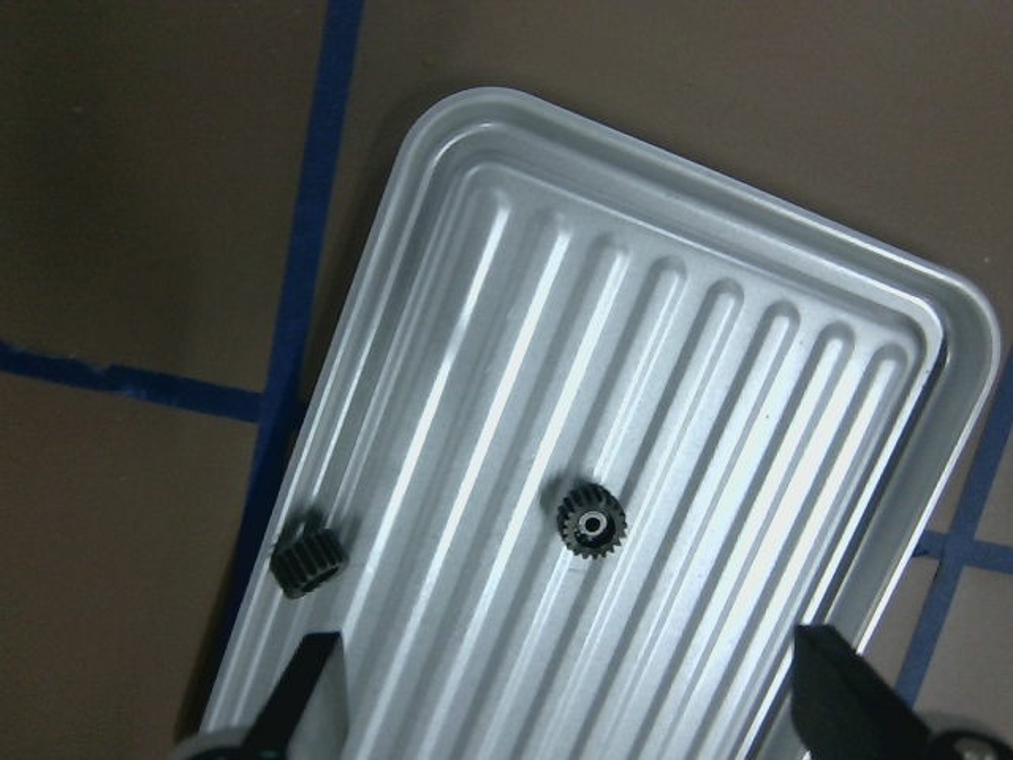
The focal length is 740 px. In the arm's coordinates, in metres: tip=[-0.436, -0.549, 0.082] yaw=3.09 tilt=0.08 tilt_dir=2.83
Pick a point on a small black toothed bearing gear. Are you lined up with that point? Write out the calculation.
Small black toothed bearing gear: at (592, 518)
Where the gripper would land: (527, 523)
Gap right in the picture ≈ 0.021 m
Gap up in the picture ≈ 0.003 m
Picture right, in the arm's axes = (cos(yaw), sin(yaw)) = (cos(3.09), sin(3.09)) = (-0.999, 0.052)
Picture up, in the arm's axes = (-sin(yaw), cos(yaw)) = (-0.052, -0.999)
Move = gap right * picture right + gap up * picture up = 0.021 * (-0.999, 0.052) + 0.003 * (-0.052, -0.999) = (-0.021, -0.002) m
Goal = tip + move = (-0.436, -0.549) + (-0.021, -0.002) = (-0.457, -0.551) m
Distance to move = sqrt((-0.021)^2 + (-0.002)^2) = 0.021 m
Lined up (within 0.02 m)? 0.021 >= 0.02, so no
